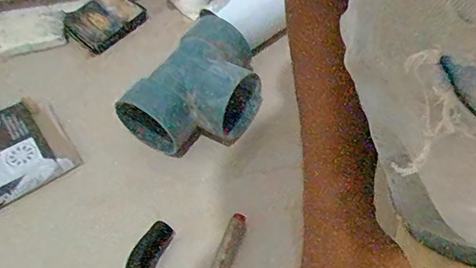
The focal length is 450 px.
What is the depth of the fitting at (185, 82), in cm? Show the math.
Edges: (242, 34), (139, 140)
Real size ≈ 17.2 cm
Size in pixels = √((242 − 139)² + (140 − 34)²) = 148 px
Depth = focal length × real size / size in pixels = 450 × 17.2 / 148 = 52.3 cm
